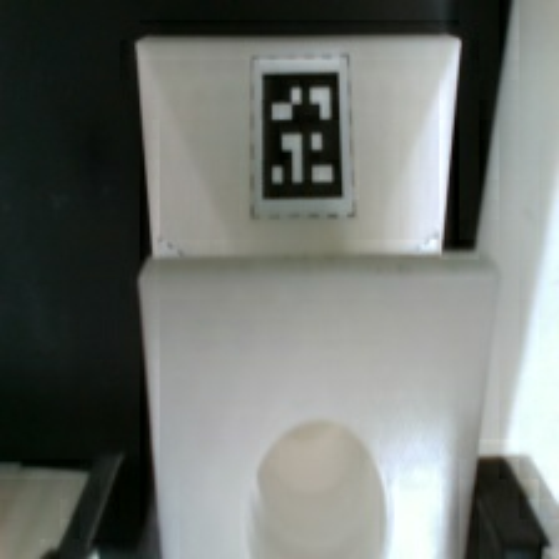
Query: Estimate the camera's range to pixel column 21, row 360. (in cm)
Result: Roughly 13.2 centimetres.
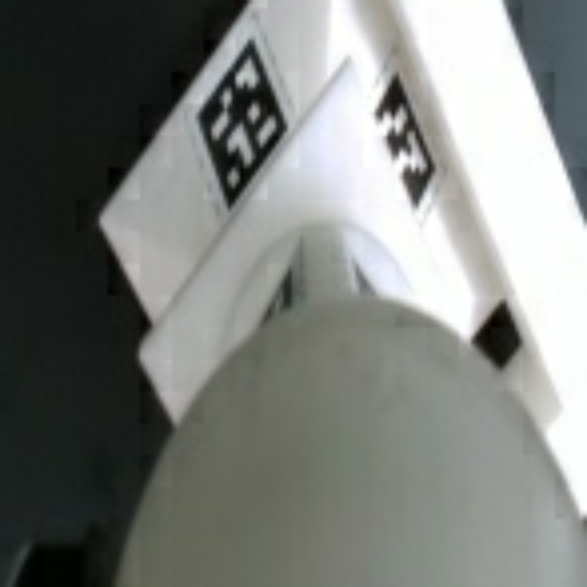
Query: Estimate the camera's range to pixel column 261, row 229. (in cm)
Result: Roughly 12.9 centimetres.
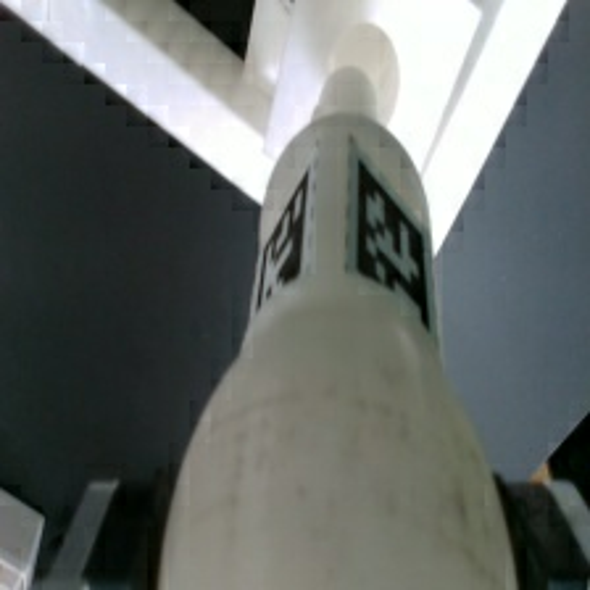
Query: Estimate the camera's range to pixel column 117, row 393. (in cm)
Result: Roughly 31.4 centimetres.
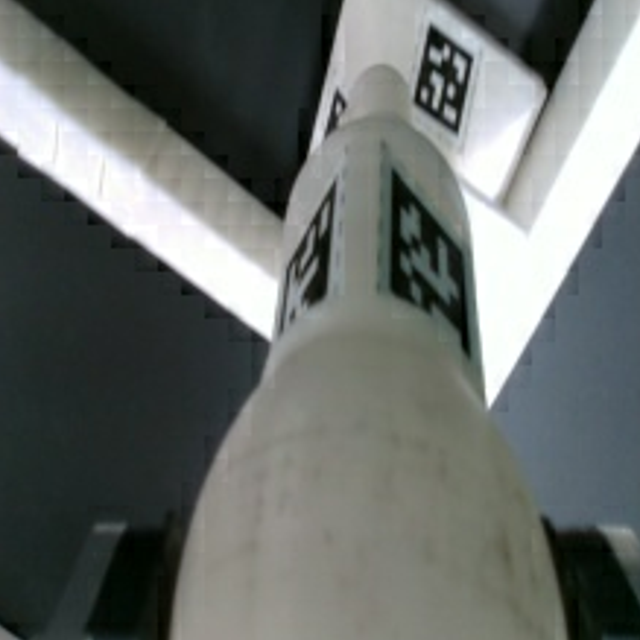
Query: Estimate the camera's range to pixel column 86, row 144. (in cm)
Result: Roughly 19.7 centimetres.
